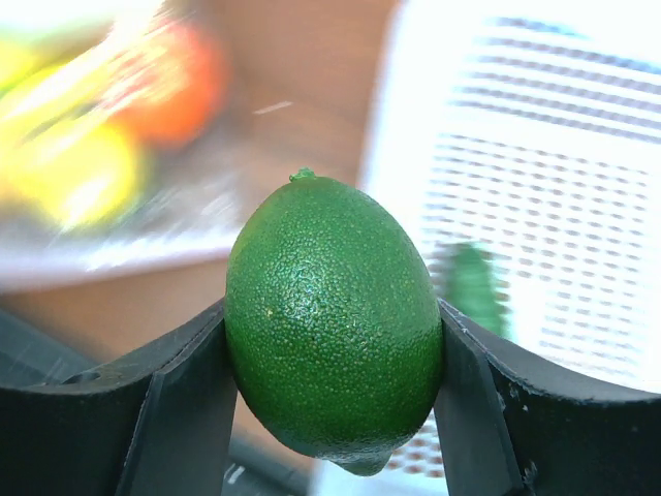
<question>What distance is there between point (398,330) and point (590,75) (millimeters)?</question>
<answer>~324 mm</answer>
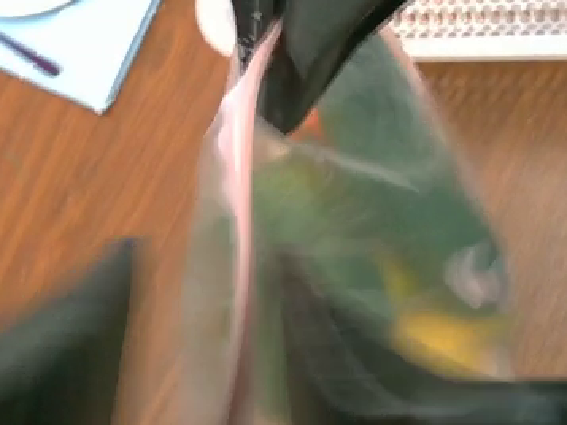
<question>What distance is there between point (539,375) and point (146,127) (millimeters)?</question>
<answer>~317 mm</answer>
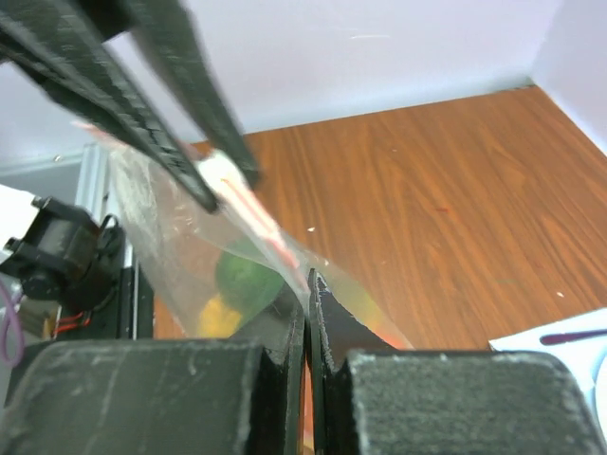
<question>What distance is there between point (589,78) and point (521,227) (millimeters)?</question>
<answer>~302 mm</answer>
